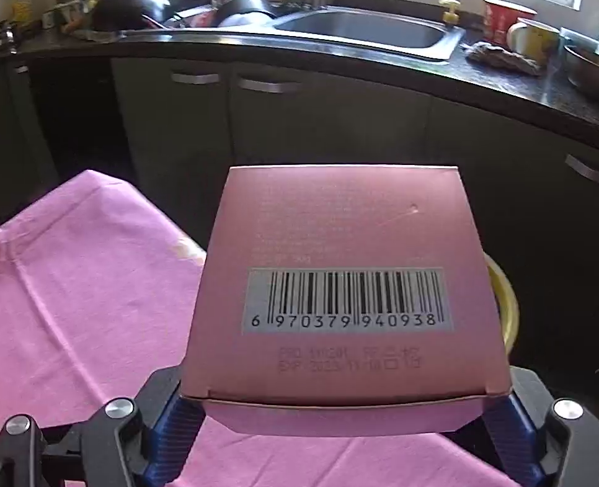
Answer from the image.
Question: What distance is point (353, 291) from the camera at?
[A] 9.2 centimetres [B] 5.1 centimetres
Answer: [A]

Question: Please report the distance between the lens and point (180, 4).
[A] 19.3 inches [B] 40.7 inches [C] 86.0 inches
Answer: [B]

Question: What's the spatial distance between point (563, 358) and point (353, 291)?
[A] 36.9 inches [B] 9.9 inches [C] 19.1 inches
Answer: [A]

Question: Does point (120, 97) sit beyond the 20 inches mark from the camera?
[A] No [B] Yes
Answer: [B]

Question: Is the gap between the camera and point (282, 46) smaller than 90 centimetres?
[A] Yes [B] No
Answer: [A]

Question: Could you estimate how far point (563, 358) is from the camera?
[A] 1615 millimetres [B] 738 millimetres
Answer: [B]

